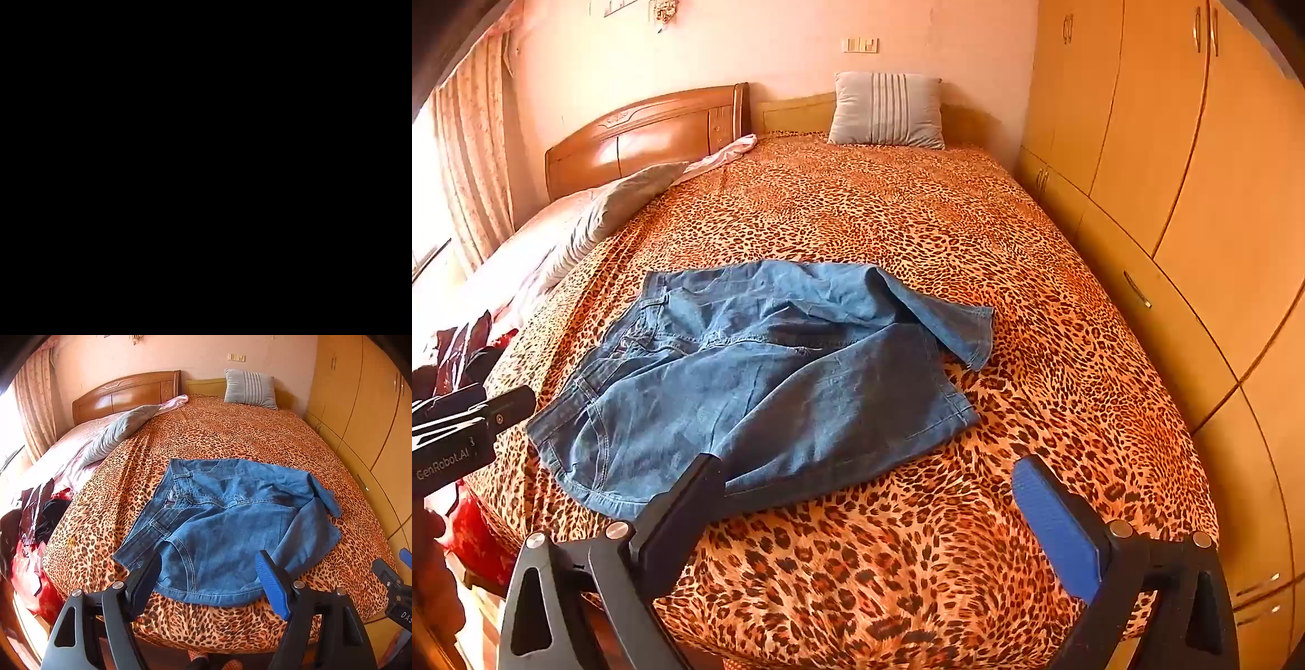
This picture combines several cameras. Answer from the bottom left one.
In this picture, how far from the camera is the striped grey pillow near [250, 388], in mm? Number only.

1030

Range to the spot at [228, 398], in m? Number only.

1.094

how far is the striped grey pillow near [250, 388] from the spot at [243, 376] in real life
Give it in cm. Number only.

14.1

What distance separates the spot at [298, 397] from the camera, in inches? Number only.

44.7

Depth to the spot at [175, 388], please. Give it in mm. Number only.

1166

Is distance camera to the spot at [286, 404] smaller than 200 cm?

yes

